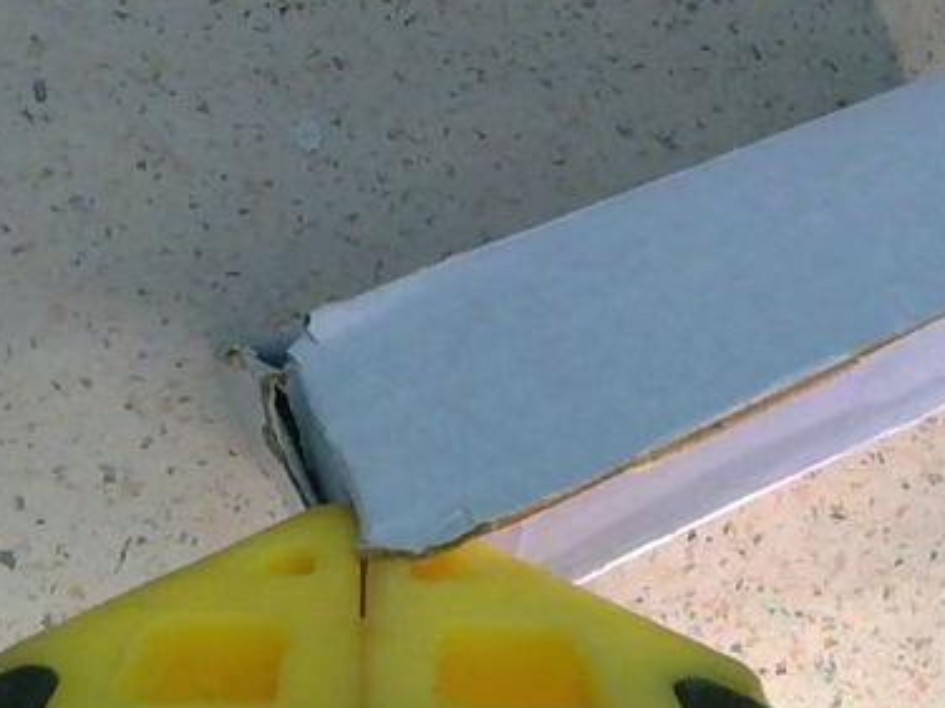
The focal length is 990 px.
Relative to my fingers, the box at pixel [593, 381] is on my right.
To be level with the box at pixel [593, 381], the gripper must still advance 0.7cm.
